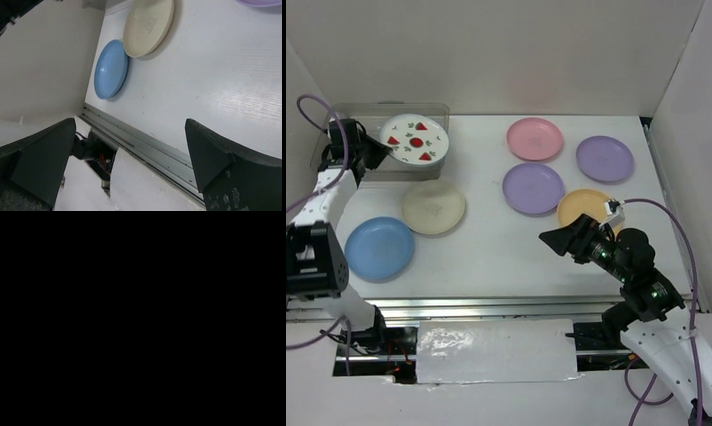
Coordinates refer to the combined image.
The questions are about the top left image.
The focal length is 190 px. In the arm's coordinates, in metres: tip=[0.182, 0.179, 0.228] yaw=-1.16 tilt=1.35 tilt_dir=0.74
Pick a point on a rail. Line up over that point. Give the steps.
Rail: pixel (172, 153)
Going straight down, the gripper lands at: (257, 139)
Gap right in the picture ≈ -0.164 m
Gap up in the picture ≈ -0.016 m
Picture right, in the arm's axes = (cos(yaw), sin(yaw)) = (cos(-1.16), sin(-1.16)) = (0.399, -0.917)
Picture up, in the arm's axes = (-sin(yaw), cos(yaw)) = (0.917, 0.399)
Move = gap right · picture right + gap up · picture up = -0.164 · (0.399, -0.917) + (-0.016) · (0.917, 0.399) = (-0.080, 0.144) m
New position = tip + move = (0.182, 0.179) + (-0.080, 0.144) = (0.102, 0.323) m
Length of the move = √((-0.080)² + 0.144²) = 0.165 m
Lined up already (within 0.02 m)? 0.165 ≥ 0.02, so no
